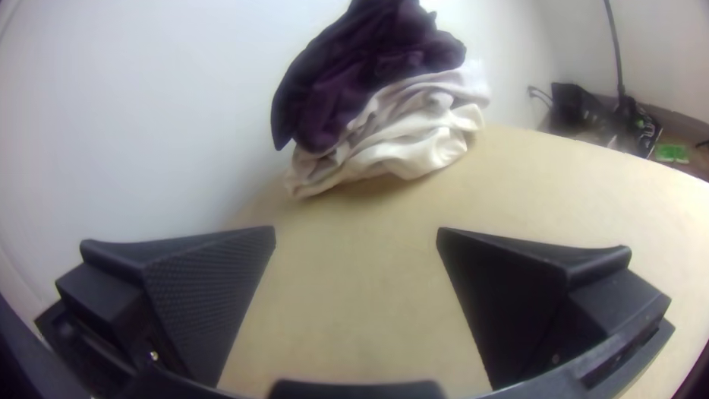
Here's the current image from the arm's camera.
[request] Give the depth of the dark cloth at x=357, y=69 relative to the camera. Measure in cm.
[reply] 25.5 cm
[request] Which lies at a shorter distance from the camera: the surface at x=426, y=251 or the surface at x=179, y=140?
[reply] the surface at x=426, y=251
[request] Estimate the distance from the camera to the surface at x=218, y=108. Measure in cm.
[reply] 54.6 cm
[request] Depth estimate for the surface at x=272, y=299, please. Measure in cm.
[reply] 28.2 cm
